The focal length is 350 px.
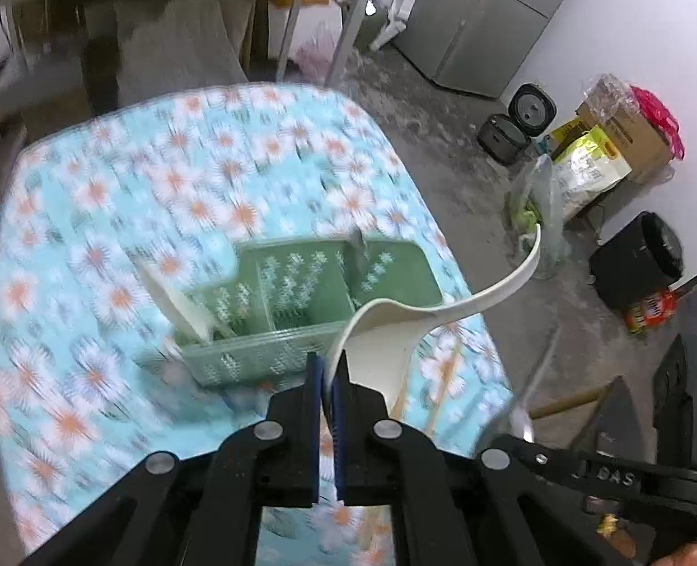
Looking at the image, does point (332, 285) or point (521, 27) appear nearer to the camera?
point (332, 285)

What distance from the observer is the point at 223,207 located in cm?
37.5

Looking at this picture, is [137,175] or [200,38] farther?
[200,38]

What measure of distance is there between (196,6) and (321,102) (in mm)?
909

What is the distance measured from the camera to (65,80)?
0.573 metres

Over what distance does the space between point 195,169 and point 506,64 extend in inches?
86.10

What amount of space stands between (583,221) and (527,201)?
0.702 meters

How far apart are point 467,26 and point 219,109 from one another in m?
1.689

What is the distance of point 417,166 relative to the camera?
133.4cm

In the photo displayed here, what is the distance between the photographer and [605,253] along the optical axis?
1369 millimetres

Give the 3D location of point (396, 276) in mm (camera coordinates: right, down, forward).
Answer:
(40, -6, 287)

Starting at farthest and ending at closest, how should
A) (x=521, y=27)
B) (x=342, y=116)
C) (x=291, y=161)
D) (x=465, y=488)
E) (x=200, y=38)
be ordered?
(x=521, y=27), (x=200, y=38), (x=342, y=116), (x=291, y=161), (x=465, y=488)

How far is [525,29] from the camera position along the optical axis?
143.8 centimetres

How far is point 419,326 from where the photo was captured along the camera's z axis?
161 millimetres

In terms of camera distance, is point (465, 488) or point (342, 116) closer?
point (465, 488)

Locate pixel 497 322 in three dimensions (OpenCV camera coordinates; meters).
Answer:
(0.514, 0.135, 1.102)

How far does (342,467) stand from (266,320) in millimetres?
163

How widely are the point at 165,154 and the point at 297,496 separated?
1.452 ft

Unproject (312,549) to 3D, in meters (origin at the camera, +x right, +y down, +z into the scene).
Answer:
(-0.027, 0.245, 0.245)

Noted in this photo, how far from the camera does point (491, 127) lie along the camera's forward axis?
150.4 centimetres

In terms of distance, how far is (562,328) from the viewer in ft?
3.944

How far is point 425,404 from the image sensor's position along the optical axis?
0.347 metres

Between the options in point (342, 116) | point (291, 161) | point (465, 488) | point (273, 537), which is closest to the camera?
point (465, 488)
